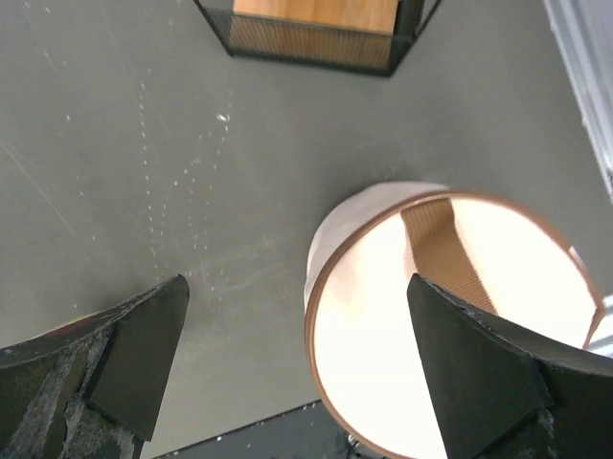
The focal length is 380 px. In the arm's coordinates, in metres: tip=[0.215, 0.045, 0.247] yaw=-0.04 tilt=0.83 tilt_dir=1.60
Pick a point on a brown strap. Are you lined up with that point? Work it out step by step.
Brown strap: at (439, 253)
Going straight down, the gripper lands at: (315, 244)
Gap right in the image ≈ 0.074 m
Gap up in the image ≈ 0.006 m, ignoring height (the point only appears below the landing spot because of the viewpoint)
Image right, in the arm's axes = (cos(yaw), sin(yaw)) = (cos(-0.04), sin(-0.04)) = (0.999, -0.040)
Image up, in the arm's axes = (-sin(yaw), cos(yaw)) = (0.040, 0.999)
Move = gap right × image right + gap up × image up = 0.074 × (0.999, -0.040) + 0.006 × (0.040, 0.999) = (0.074, 0.003) m
New position = tip + move = (0.215, 0.045) + (0.074, 0.003) = (0.289, 0.048) m
Length of the move = √(0.074² + 0.003²) = 0.074 m
Lined up (within 0.02 m)? 0.074 ≥ 0.02, so no
